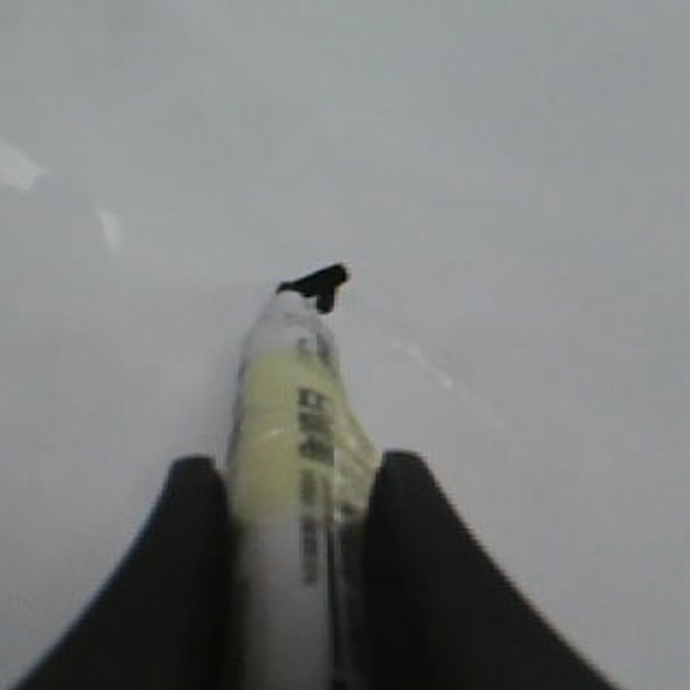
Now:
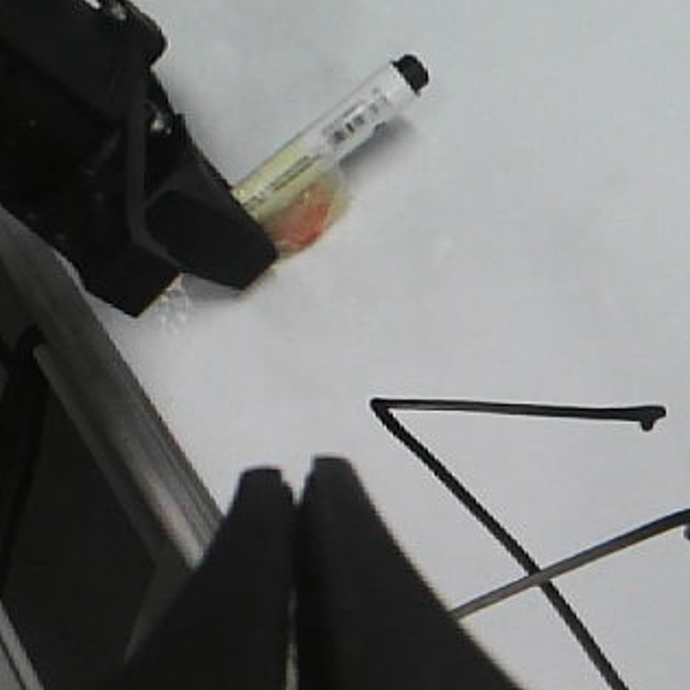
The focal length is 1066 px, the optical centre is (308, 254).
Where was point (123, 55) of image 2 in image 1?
moved
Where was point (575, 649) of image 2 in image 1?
out of view
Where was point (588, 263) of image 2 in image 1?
[172, 51]
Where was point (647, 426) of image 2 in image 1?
[327, 299]
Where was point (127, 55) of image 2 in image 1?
moved
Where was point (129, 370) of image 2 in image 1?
out of view
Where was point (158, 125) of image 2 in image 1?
out of view
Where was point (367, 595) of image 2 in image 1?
on the gripper
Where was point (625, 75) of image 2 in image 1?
out of view
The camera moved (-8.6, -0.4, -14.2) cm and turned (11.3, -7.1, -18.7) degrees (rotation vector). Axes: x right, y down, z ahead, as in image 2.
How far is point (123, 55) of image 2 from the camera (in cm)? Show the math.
Same point in image 1: it moved, so can't triangulate
Depth by eye ≈ 31.5 cm
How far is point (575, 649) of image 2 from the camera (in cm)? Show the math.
Same point in image 1: out of view, so can't triangulate
Depth by eye ≈ 31.1 cm
